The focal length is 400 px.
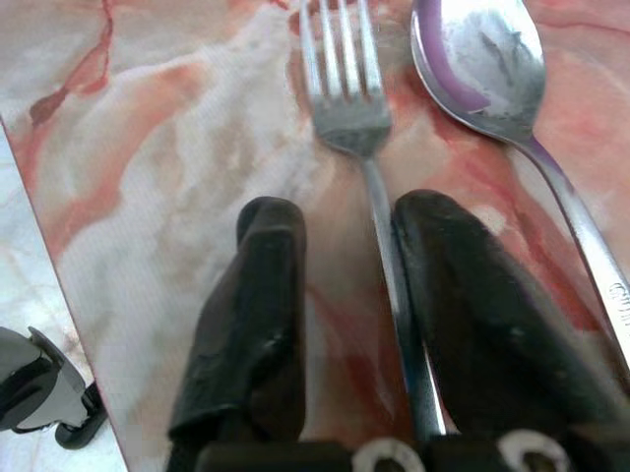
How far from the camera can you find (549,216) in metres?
0.107

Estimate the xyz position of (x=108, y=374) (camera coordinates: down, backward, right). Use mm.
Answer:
(33, -90, -47)

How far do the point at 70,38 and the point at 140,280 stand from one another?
0.109 meters

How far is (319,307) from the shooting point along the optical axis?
100mm

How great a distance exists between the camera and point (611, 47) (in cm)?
12.7

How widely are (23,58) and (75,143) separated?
51mm

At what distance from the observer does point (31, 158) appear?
123 millimetres

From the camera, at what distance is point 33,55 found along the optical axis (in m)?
0.145

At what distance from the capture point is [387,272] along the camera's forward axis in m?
0.100

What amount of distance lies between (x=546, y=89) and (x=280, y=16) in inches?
3.75

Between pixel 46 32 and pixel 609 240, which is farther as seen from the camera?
pixel 46 32

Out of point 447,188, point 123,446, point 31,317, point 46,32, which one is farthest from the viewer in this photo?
point 31,317

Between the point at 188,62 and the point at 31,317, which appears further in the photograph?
the point at 31,317

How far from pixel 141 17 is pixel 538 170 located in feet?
0.497

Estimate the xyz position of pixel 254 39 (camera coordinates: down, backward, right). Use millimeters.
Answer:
(-68, -142, -22)

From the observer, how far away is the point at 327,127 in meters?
0.122

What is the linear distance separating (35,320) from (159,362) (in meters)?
0.996

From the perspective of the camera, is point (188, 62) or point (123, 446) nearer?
point (123, 446)

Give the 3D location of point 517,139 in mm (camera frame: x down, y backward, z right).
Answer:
(-26, -115, 59)

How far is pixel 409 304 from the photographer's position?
90 mm

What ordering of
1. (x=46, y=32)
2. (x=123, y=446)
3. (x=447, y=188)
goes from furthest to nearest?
(x=46, y=32)
(x=447, y=188)
(x=123, y=446)

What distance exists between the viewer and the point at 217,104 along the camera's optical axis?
129 mm

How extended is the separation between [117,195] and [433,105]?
3.95 inches
